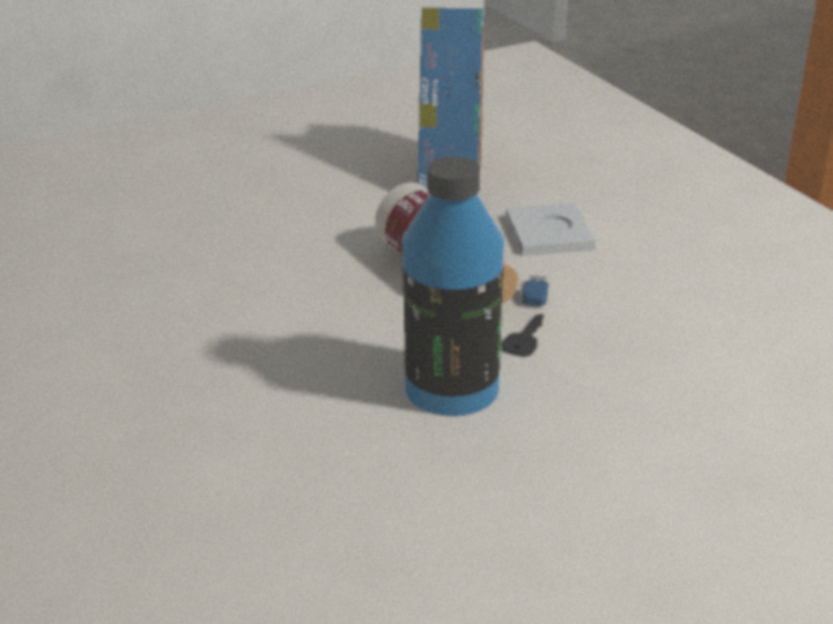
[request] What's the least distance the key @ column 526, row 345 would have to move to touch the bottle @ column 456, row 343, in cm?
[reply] 2.3 cm
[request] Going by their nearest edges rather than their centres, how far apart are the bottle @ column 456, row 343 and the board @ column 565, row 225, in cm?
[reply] 14.6 cm
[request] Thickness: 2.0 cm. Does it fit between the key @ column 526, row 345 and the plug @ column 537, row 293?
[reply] no
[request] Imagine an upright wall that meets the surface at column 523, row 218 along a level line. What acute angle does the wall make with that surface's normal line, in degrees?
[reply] 1°
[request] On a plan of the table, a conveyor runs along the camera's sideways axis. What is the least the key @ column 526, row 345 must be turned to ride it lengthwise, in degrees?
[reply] 63°
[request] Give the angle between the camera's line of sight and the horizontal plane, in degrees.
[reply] 33°
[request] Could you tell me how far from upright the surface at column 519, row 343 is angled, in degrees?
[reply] 88°
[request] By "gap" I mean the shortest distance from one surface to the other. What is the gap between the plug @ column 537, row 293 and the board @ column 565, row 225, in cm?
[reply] 4.0 cm
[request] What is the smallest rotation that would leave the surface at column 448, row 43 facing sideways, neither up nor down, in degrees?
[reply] 19°
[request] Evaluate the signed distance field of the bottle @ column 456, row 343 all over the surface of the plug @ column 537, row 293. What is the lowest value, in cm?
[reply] 7.8 cm
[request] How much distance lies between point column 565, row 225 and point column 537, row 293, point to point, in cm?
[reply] 11.2 cm
